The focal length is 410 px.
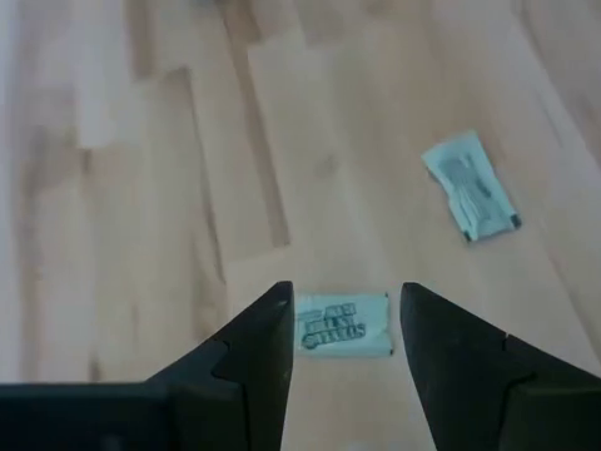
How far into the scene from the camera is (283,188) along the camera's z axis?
249 mm

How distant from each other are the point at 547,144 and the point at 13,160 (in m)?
0.36

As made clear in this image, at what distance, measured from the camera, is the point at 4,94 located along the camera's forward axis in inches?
12.64

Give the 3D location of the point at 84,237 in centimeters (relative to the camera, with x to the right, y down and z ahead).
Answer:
(-13.9, 0.8, 26.3)

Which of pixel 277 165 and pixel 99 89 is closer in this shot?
pixel 277 165

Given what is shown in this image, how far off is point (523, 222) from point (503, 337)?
167mm

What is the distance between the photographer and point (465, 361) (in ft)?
0.23

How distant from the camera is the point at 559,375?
5.9 centimetres

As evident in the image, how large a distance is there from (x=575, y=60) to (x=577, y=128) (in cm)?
4.8

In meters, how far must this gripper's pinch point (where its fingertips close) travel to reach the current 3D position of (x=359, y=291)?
0.11

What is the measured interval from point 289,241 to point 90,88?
0.658 feet

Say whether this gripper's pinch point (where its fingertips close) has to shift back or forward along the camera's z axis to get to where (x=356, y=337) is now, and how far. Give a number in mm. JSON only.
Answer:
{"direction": "forward", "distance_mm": 99}

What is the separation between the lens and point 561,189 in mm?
217

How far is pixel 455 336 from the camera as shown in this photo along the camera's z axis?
0.241 ft

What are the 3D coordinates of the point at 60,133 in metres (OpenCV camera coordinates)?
(-0.174, -0.067, 0.297)

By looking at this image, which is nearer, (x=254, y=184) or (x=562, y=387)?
(x=562, y=387)

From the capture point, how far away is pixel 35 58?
329 mm

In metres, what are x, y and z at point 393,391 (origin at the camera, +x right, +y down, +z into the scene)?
(0.047, 0.083, 0.199)

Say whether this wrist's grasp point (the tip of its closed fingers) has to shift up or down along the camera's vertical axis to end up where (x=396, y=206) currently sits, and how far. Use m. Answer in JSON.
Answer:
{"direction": "up", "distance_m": 0.031}

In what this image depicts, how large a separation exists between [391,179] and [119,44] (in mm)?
238

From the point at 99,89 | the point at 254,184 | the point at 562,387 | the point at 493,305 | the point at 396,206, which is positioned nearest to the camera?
the point at 562,387

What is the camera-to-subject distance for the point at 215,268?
0.785 feet

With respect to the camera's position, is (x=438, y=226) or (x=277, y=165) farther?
(x=277, y=165)

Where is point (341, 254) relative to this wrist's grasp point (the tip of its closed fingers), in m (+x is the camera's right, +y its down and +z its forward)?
(0.010, -0.004, 0.119)

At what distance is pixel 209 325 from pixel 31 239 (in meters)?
0.14

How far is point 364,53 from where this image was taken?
0.27 meters

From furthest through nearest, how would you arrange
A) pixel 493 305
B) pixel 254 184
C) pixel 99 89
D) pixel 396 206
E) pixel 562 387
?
pixel 99 89, pixel 254 184, pixel 396 206, pixel 493 305, pixel 562 387
